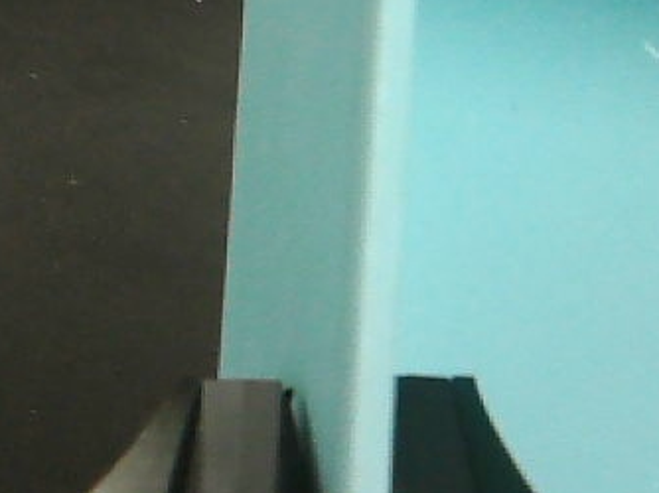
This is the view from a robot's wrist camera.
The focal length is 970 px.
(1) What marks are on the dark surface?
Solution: It has a few tiny pale specks scattered over it.
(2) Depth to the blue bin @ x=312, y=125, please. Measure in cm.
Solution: 12.9
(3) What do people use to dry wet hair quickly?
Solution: A hair dryer
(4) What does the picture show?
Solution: A close-up of a light blue object with a raised edge between two dark gripper fingers, next to a dark surface.
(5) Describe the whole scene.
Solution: A smooth light blue object, which looks like a bin or tray, fills the right and middle of the view. A dark brown or black surface lies on the left. Two gripper fingers reach in from the bottom, one on each side of the object's pale edge.
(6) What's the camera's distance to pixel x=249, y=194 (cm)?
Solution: 19.7
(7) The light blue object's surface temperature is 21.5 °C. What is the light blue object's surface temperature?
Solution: Its surface temperature is 21.5 °C.
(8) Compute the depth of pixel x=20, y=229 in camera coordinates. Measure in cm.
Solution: 63.6
